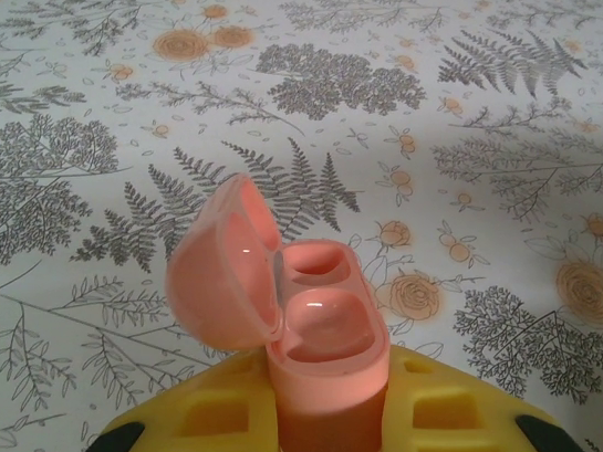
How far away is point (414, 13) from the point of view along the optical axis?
15.67 inches

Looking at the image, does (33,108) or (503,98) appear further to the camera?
(503,98)

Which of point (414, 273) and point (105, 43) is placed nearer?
point (414, 273)

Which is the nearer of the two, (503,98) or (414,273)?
(414,273)

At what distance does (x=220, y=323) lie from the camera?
0.064 metres

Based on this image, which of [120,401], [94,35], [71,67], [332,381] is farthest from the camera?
[94,35]

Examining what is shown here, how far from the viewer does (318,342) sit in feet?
0.239

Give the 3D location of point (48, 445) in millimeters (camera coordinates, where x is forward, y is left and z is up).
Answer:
(178, 101, -88)

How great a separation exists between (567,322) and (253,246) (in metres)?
0.218

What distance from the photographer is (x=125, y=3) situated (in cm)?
35.7

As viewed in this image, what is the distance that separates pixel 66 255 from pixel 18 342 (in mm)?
46

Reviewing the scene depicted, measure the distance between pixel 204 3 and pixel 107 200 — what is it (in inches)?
8.59

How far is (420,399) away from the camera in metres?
0.069

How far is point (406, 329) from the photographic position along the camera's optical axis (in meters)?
0.219

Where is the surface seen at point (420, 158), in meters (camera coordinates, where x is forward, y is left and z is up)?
(0.289, -0.082, 0.046)

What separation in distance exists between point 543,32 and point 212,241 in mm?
466

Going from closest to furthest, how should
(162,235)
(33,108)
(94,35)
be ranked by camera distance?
(162,235), (33,108), (94,35)

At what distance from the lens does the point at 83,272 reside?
22.1 centimetres

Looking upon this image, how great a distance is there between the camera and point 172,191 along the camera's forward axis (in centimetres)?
25.4

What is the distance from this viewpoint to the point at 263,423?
0.209 feet

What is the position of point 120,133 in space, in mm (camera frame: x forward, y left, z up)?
(276, 115, 59)

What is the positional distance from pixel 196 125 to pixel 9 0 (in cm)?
20.5

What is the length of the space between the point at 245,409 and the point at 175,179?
20.8 centimetres
